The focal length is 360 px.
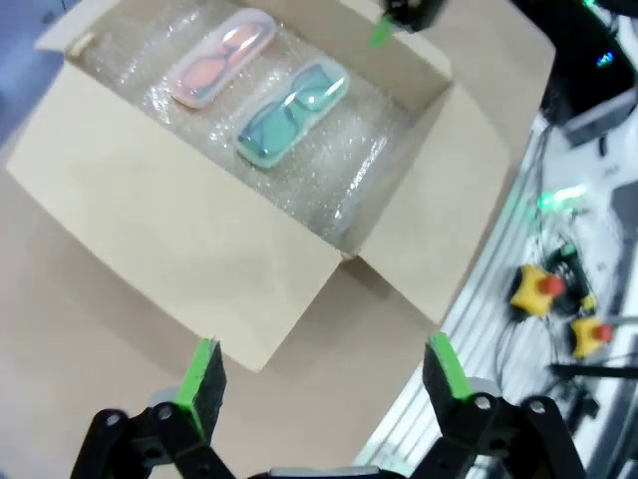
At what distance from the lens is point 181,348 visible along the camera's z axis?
13.77 inches

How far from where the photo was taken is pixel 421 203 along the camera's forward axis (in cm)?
33.1

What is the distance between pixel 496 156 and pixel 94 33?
1.555ft

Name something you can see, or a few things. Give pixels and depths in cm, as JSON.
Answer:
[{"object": "mint case", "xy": [292, 112], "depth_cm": 38.8}, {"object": "pink case", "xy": [219, 57], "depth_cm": 37.9}]

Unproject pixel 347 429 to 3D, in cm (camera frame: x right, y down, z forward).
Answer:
(3.3, 21.4, 38.1)

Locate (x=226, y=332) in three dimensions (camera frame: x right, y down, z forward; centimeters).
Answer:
(-7.9, 7.6, 29.8)

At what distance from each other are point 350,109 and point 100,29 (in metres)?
0.317

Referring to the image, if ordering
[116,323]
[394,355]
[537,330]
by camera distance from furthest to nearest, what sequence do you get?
[537,330] → [394,355] → [116,323]

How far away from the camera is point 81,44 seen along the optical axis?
26.7 centimetres

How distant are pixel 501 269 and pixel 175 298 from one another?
59.6cm

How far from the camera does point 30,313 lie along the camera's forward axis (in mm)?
308

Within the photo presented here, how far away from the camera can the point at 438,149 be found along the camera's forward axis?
1.127 ft

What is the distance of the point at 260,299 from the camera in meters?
0.300

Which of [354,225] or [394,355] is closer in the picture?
[354,225]

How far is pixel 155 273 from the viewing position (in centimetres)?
28.9

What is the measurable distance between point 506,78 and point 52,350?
78.9cm

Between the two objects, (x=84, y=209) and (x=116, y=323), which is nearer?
(x=84, y=209)

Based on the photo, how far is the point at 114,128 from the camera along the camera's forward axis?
0.280 m
